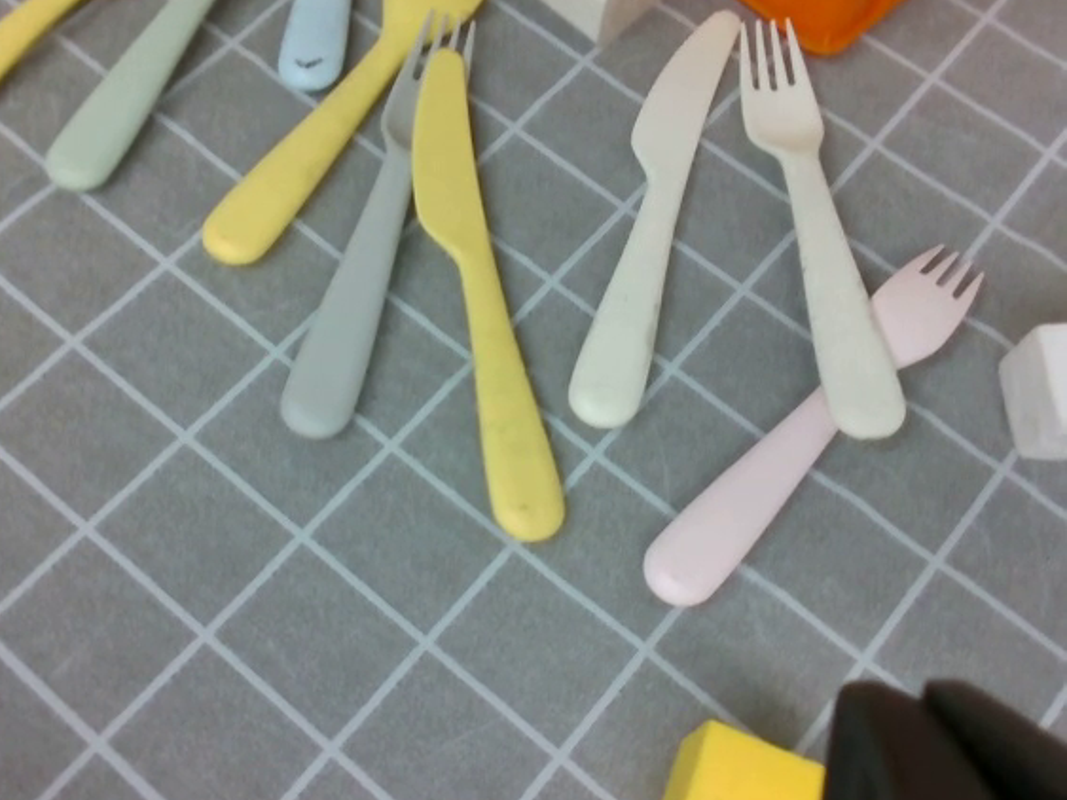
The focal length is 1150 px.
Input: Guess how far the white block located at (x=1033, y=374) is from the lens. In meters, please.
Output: 0.339
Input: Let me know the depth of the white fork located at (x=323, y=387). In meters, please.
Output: 0.340
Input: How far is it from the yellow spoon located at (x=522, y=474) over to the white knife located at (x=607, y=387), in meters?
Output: 0.040
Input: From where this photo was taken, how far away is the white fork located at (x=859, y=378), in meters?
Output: 0.341
